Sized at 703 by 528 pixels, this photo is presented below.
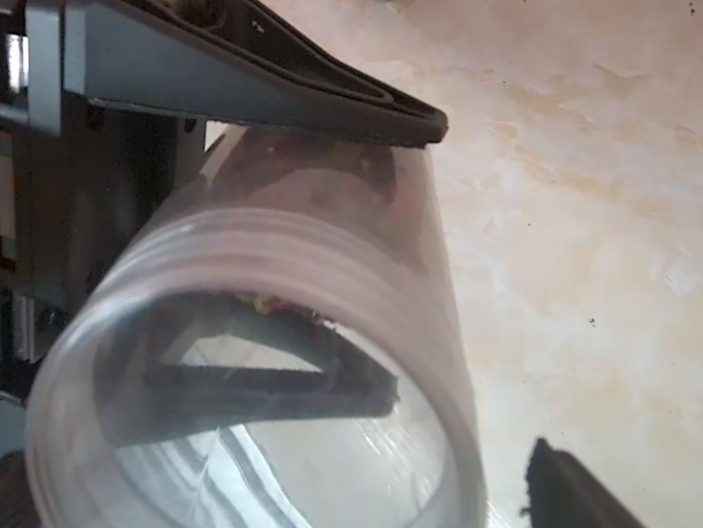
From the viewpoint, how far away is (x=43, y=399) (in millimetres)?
91

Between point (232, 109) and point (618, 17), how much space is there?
29.8cm

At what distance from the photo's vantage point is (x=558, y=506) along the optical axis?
9.8 cm

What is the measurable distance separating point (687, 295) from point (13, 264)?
306 mm

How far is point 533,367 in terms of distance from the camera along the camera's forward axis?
0.360 m

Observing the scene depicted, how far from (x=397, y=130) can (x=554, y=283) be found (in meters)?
0.239

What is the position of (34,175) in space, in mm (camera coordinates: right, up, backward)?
(-70, 18, -131)

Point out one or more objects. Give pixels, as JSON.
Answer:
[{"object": "clear jar", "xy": [254, 418]}]

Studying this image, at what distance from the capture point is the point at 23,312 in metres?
0.147

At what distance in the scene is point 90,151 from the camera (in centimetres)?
13.3

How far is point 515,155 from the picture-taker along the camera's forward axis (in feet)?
1.208

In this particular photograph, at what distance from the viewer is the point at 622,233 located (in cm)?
34.4

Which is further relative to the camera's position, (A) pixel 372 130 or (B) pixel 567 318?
(B) pixel 567 318

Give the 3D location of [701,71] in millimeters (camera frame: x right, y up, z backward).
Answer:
(178, 94, -331)

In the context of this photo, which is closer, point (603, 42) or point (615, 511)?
point (615, 511)

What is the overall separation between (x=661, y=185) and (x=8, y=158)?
311 millimetres

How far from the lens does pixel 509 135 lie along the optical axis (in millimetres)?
370
